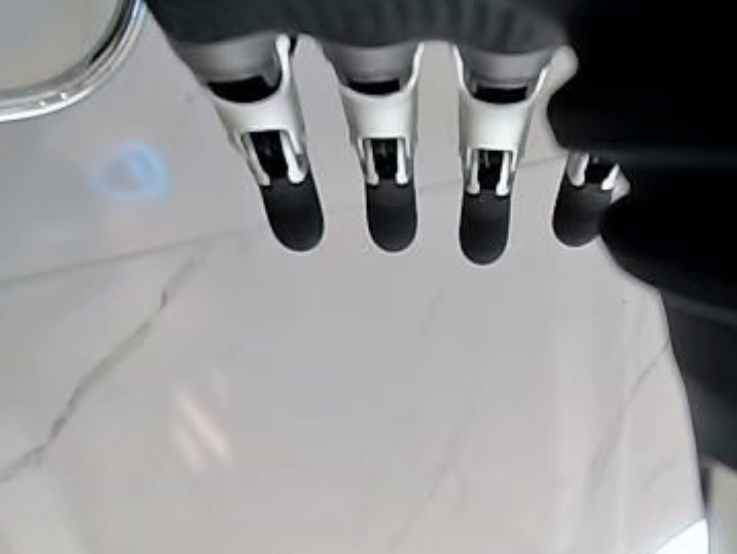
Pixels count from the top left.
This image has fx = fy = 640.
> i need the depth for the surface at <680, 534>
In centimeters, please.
125 cm
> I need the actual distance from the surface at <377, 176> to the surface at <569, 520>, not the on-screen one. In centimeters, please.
104 cm
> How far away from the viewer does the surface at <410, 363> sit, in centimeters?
81 cm
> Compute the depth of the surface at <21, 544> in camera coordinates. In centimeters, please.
65 cm
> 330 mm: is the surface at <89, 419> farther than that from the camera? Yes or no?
yes
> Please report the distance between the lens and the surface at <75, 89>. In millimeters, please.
528 mm
